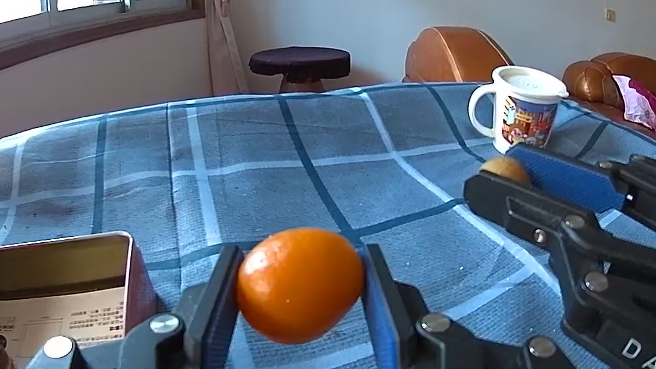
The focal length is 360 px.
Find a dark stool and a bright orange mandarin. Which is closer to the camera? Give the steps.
Dark stool: pixel (302, 67), depth ≈ 199.6 cm
Bright orange mandarin: pixel (302, 277), depth ≈ 9.5 cm
Depths: 9.5 < 199.6
Answer: bright orange mandarin
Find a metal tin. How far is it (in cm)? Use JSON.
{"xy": [64, 266], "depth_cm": 19.8}
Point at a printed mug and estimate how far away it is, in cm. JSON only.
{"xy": [527, 97], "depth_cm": 34.8}
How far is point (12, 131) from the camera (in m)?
0.932
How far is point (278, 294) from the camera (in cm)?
9.3
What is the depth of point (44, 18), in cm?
105.1
